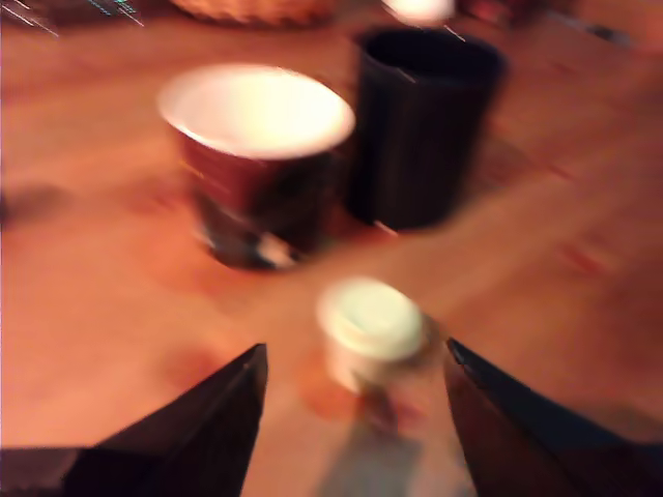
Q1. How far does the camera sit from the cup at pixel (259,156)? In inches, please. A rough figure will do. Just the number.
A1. 8

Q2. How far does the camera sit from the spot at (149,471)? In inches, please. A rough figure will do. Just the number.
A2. 3

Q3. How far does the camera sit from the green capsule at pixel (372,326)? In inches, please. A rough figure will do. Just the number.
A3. 7

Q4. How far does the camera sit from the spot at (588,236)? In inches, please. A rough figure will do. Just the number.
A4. 12

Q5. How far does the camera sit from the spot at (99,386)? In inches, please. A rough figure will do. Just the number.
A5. 8

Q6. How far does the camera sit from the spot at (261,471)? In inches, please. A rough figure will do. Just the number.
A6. 7

